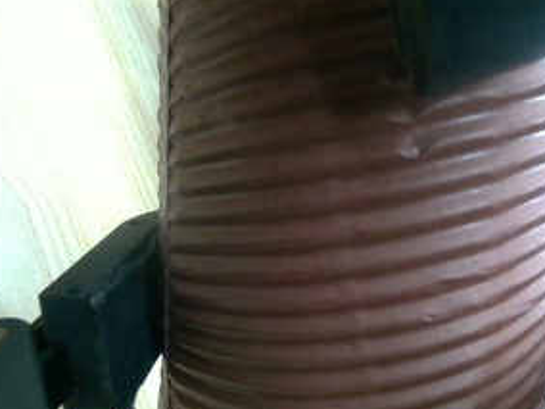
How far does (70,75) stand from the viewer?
7.11 inches

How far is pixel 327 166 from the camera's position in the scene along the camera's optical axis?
0.048 metres

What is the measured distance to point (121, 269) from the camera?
66mm

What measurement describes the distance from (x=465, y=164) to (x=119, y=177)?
0.152 metres

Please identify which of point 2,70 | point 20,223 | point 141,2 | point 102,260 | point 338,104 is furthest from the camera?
point 141,2

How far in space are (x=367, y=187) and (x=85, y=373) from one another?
47mm

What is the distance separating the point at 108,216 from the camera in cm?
16.0

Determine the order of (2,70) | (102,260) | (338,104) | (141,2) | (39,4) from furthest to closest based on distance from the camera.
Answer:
(141,2)
(39,4)
(2,70)
(102,260)
(338,104)

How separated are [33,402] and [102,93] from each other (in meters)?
0.168

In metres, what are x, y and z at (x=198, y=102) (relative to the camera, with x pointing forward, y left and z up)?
(0.056, 0.010, 0.013)

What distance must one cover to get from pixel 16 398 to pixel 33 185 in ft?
0.355

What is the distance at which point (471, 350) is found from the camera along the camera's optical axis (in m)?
0.052

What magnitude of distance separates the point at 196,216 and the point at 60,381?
0.029m

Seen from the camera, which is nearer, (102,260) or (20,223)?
(102,260)

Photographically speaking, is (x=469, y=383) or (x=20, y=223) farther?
(x=20, y=223)

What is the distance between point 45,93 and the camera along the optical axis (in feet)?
0.542

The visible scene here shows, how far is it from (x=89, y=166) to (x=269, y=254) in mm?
135

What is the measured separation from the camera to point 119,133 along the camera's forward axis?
188mm

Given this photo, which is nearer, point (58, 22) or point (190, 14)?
point (190, 14)

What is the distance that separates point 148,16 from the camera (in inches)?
10.38

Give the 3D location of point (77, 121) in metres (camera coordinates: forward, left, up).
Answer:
(0.171, 0.075, 0.032)

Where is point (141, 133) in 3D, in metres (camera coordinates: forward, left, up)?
(0.200, 0.060, 0.033)

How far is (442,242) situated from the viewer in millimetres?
48
